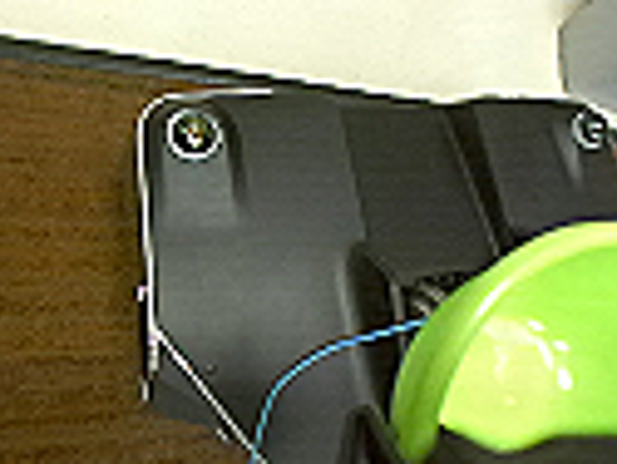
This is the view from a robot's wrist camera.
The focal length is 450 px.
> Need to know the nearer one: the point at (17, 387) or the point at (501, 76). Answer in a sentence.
Of the two, the point at (17, 387) and the point at (501, 76), the one nearest the camera is the point at (17, 387).
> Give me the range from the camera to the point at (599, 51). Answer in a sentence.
From the lens, the point at (599, 51) is about 971 millimetres away.
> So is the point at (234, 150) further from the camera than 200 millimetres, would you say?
Yes.
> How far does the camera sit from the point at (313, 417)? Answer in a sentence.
The point at (313, 417) is at a depth of 414 millimetres.
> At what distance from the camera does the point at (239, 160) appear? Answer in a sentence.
The point at (239, 160) sits 473 millimetres from the camera.
